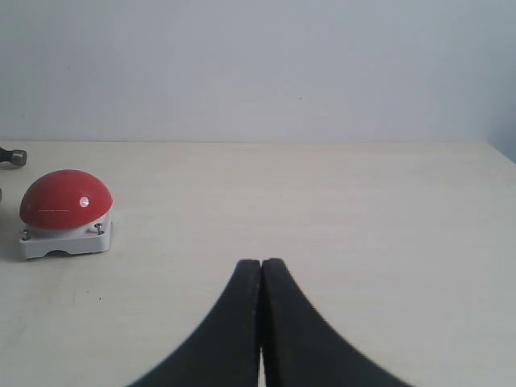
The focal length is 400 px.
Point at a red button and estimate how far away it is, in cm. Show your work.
Location: (65, 199)
Edges: (61, 170), (69, 254)
Span in pixels = sqrt((69 - 61)^2 + (254 - 170)^2) = 84 px
Real span ≈ 9.0 cm
Distance = focal length * real span / span in pixels = 400 * 9.0 / 84 = 42.9 cm
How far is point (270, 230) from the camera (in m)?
0.469
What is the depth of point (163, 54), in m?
0.626
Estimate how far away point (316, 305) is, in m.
0.367
